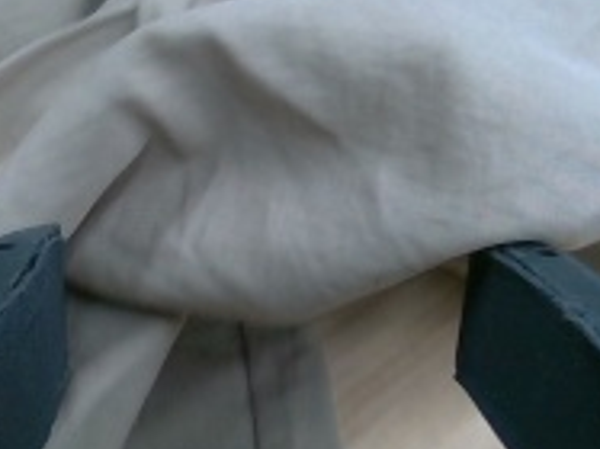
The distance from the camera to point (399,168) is 95 millimeters.
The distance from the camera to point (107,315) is 120 millimeters.
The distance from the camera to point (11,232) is 101 millimeters.
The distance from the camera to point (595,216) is 97 millimeters.
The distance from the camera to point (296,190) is 97 millimeters.
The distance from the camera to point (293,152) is 98 millimeters.
